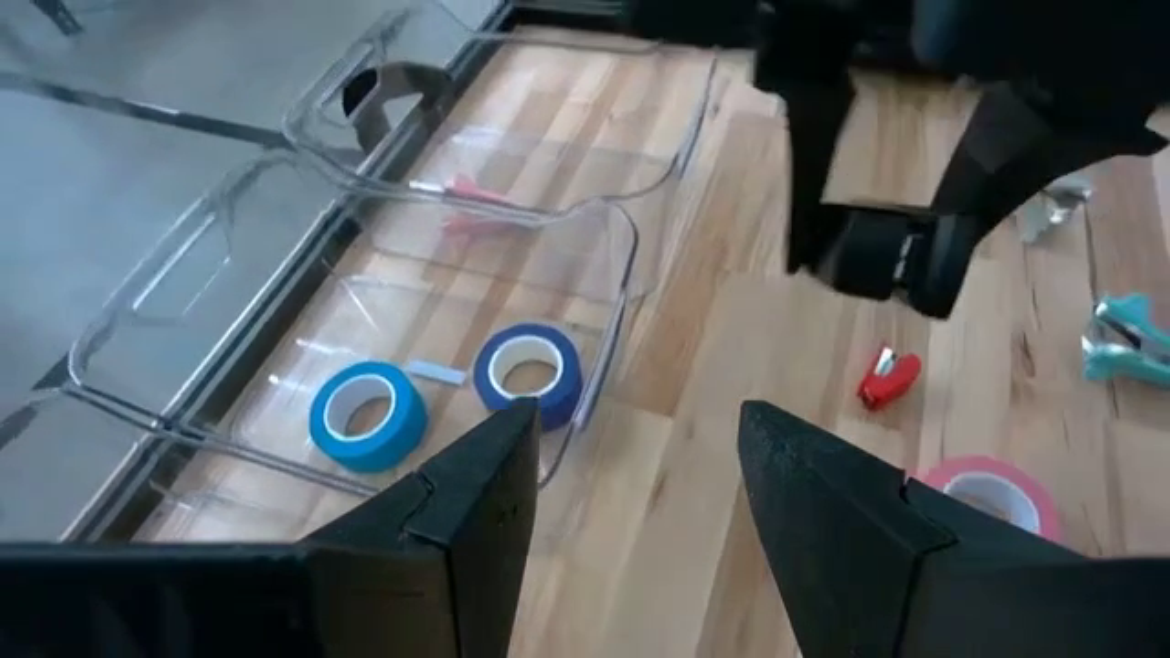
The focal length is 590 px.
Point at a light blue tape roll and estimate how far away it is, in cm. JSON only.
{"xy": [372, 381], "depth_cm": 35.4}
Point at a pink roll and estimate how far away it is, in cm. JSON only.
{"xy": [980, 481], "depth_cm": 29.2}
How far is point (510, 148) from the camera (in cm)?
50.2
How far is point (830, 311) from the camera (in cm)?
38.0
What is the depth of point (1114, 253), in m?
0.383
